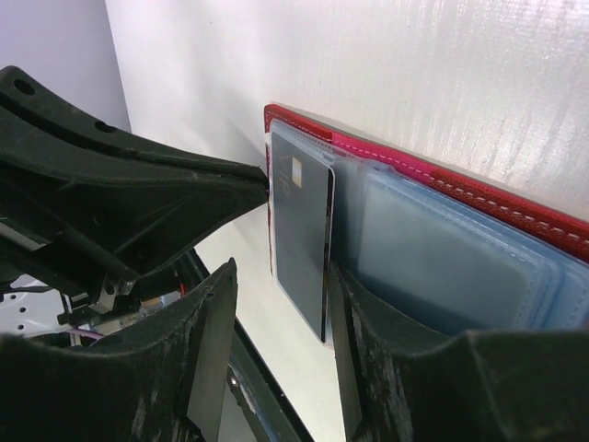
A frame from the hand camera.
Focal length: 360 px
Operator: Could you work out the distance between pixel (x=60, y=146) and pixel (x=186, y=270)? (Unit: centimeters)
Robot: 33 cm
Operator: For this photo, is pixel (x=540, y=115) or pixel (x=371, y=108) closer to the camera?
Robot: Pixel (x=540, y=115)
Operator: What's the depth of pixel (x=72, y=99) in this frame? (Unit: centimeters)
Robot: 58 cm
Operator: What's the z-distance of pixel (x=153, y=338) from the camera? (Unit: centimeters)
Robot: 8 cm
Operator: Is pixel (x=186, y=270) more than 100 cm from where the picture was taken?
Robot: Nope
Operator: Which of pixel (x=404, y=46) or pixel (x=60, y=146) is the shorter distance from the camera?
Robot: Pixel (x=404, y=46)
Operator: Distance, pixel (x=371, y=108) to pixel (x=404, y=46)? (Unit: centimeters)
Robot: 2 cm
